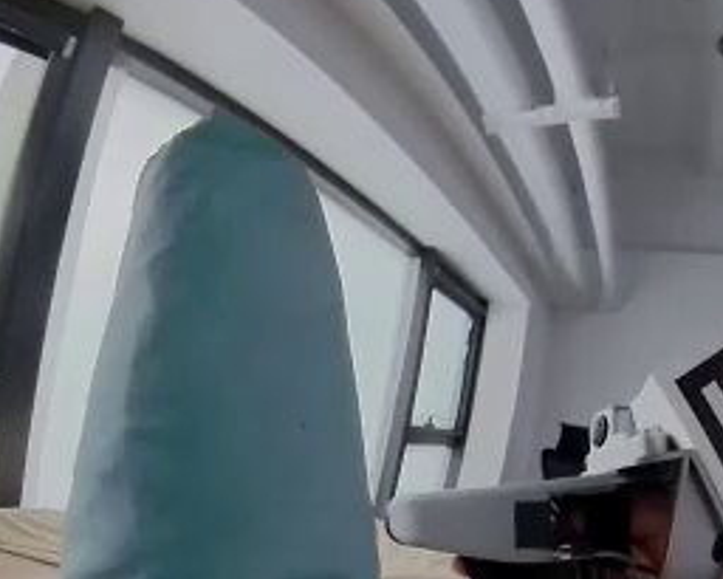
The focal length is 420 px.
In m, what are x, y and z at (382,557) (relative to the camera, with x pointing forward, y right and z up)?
(0.704, 0.066, -0.480)

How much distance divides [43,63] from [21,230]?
0.42 m

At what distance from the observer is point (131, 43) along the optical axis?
3.057 ft

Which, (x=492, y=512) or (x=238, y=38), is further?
(x=238, y=38)

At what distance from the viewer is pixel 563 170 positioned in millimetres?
1987

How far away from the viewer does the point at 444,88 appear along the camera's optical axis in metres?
1.47

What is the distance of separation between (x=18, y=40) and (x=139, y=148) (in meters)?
0.40

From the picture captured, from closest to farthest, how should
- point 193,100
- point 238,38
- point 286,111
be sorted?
point 238,38, point 193,100, point 286,111

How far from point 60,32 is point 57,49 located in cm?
4.6

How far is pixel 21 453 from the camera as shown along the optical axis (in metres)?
0.62

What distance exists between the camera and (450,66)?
4.451 feet

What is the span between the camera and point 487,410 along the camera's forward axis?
2770mm

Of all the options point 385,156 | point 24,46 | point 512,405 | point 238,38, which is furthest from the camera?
point 512,405

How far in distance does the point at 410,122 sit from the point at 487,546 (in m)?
1.46

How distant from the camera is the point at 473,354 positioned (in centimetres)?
289.2

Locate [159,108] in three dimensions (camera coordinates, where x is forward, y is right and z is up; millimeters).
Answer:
(1068, -511, 518)

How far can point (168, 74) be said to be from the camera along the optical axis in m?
1.02

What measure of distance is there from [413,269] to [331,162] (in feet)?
2.73

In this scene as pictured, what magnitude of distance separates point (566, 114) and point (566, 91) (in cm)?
8.3

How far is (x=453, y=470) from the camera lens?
2739 millimetres

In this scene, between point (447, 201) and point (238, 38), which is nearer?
point (238, 38)

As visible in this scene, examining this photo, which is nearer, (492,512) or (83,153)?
(492,512)

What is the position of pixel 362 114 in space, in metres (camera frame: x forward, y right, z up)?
(1.245, 0.020, 0.496)
